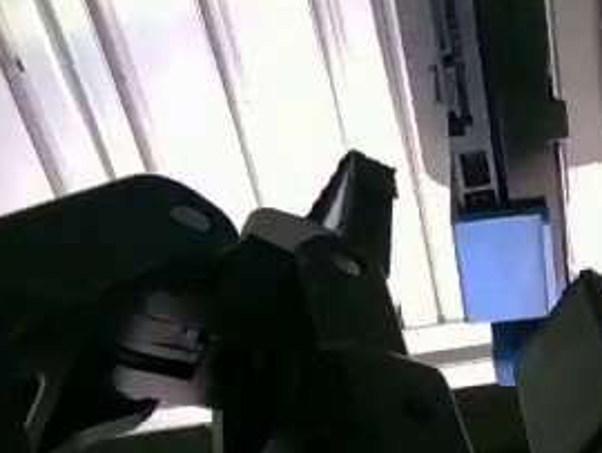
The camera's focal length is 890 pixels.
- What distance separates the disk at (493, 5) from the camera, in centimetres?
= 16.5
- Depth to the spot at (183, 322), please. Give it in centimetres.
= 10.9
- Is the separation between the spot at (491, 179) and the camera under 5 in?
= No
